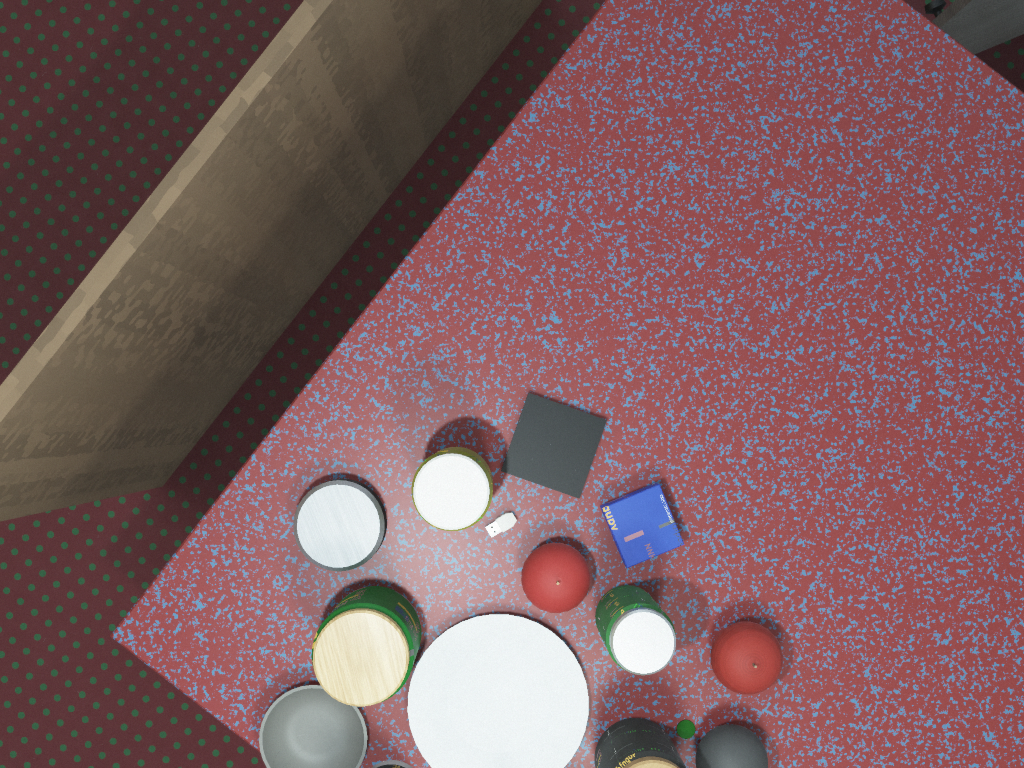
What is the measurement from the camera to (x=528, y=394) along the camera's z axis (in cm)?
119.3

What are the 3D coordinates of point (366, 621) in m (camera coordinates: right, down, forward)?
(-0.124, 0.202, 1.063)

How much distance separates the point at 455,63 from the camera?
171.7cm

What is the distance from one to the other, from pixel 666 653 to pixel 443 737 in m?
0.256

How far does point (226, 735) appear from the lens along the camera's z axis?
1922 millimetres

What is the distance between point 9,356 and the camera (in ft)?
6.337

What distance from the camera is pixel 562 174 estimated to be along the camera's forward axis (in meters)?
1.207

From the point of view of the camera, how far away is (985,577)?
1203 mm

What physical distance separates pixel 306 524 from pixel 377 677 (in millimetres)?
173

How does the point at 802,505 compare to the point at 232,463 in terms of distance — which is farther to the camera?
the point at 232,463

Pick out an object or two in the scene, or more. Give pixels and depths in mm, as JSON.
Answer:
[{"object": "bowl", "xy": [312, 731], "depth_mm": 1187}, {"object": "box", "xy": [642, 525], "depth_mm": 1170}]

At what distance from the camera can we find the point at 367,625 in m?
1.062

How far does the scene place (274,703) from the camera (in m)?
1.162

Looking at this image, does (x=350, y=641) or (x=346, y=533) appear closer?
(x=350, y=641)

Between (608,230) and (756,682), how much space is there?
44.5cm

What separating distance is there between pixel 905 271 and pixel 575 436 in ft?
1.175

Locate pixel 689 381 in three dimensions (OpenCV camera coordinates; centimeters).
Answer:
(17.1, -0.2, 120.4)
